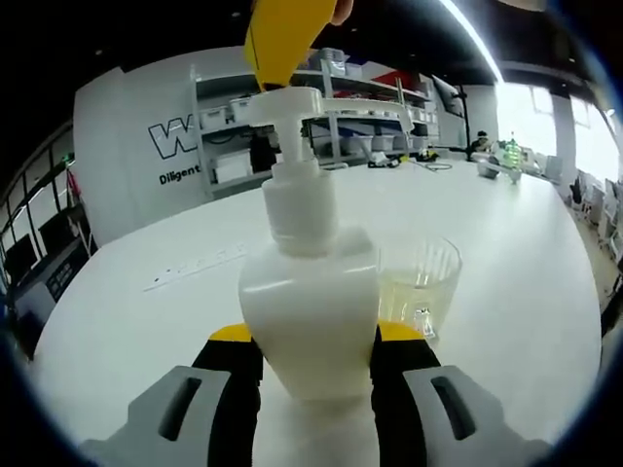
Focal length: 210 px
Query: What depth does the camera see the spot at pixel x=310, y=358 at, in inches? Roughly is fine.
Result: It's roughly 3 inches from the lens.
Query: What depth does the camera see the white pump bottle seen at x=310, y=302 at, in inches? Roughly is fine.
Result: It's roughly 3 inches from the lens.
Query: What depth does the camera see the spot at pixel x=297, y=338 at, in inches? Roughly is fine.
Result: It's roughly 3 inches from the lens.
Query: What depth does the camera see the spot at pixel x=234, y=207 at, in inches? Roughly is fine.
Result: It's roughly 27 inches from the lens.
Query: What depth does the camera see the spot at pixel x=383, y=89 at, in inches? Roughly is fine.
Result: It's roughly 103 inches from the lens.
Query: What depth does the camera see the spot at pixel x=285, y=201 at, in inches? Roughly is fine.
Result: It's roughly 3 inches from the lens.
